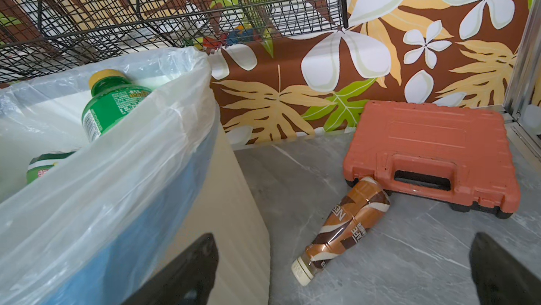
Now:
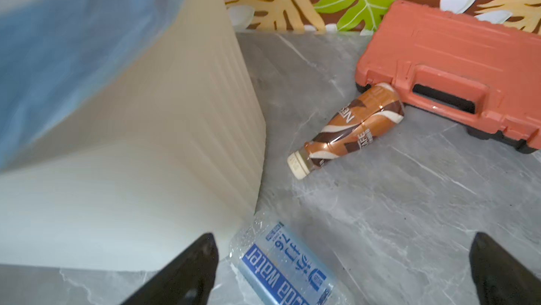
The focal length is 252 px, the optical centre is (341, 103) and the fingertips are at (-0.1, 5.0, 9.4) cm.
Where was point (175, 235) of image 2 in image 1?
out of view
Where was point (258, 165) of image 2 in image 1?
[265, 279]
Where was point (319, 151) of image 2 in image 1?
[319, 253]
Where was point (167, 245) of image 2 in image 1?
out of view
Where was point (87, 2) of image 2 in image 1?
[162, 202]
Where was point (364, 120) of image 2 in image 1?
[355, 215]
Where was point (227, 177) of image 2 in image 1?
[238, 296]
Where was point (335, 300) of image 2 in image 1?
out of view
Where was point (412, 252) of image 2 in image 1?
out of view
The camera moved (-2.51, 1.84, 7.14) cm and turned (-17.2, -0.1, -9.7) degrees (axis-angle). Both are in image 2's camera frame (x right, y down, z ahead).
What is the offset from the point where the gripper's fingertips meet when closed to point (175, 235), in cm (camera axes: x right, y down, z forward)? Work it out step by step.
Match in image 1: out of view, so can't triangulate
Depth by eye ≈ 18.5 cm
Right of the camera ≈ -12.2 cm
Down from the camera ≈ 9.1 cm
Offset = (right, down, depth) - fingertips = (-12.2, 9.1, 18.5) - (-0.1, 5.0, 9.4) = (-12.1, 4.1, 9.1) cm
Between the fingers? no
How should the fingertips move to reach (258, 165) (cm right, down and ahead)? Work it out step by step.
Match in image 1: (265, 279)
Lens distortion: small
Corrected for the turn = (265, 279) rotated by (17.2, 0.1, 9.7) degrees = (257, 171)
Disparity in y = 171 - 165 = 6 px, too small to triangulate
Depth by eye ≈ 30.7 cm
Right of the camera ≈ -10.1 cm
Down from the camera ≈ 7.1 cm
Offset = (right, down, depth) - fingertips = (-10.1, 7.1, 30.7) - (-0.1, 5.0, 9.4) = (-10.0, 2.1, 21.3) cm
Between the fingers? no
